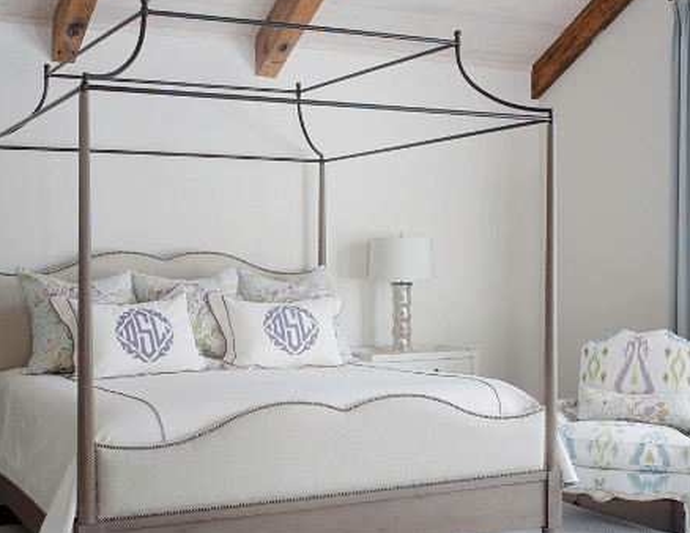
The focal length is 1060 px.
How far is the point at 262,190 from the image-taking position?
5491mm

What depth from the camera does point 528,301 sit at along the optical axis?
20.6ft

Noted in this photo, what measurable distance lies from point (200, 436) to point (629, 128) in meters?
3.28

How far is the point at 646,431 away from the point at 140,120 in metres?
2.72

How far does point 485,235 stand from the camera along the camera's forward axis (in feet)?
20.2

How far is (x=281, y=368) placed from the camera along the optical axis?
4.54 metres

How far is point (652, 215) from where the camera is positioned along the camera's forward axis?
5.53 meters

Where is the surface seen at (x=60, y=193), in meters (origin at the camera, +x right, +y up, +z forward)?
(-1.34, 0.35, 4.97)

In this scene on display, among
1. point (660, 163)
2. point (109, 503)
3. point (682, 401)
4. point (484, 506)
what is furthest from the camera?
point (660, 163)

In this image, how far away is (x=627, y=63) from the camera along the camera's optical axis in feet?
18.6

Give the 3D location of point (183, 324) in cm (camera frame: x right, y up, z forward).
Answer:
(-68, -24, 444)

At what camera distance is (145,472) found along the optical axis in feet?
10.6

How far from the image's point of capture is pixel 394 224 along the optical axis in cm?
587

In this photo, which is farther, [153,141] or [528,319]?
[528,319]

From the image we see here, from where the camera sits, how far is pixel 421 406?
3726 millimetres

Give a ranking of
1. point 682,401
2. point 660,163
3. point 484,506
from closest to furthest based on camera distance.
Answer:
1. point 484,506
2. point 682,401
3. point 660,163

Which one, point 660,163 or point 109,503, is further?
point 660,163

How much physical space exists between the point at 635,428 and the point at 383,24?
8.01 ft

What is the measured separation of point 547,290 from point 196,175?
206 centimetres

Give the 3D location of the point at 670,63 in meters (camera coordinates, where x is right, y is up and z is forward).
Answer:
(1.62, 1.01, 5.40)

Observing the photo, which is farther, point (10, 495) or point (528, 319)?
point (528, 319)

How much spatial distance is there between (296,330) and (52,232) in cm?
129

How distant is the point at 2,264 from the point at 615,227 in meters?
3.17
